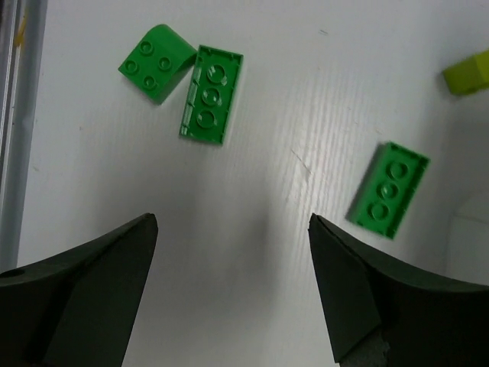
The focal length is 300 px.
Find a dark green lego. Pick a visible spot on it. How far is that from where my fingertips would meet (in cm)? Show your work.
Where the fingertips would meet: pixel (232, 221), depth ≈ 14.9 cm
Dark green lego: pixel (380, 206), depth ≈ 21.6 cm
Ahead = object depth − fingertip depth = 21.6 − 14.9 = 6.7 cm
Right of the fingertips ≈ 10.5 cm
Down from the fingertips ≈ -0.3 cm
Total distance = √(ahead² + right² + down²) = √(6.7² + 10.5² + (-0.3)²) = 12.5 cm
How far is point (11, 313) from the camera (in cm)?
5.8
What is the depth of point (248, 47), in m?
0.22
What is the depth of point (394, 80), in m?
0.22
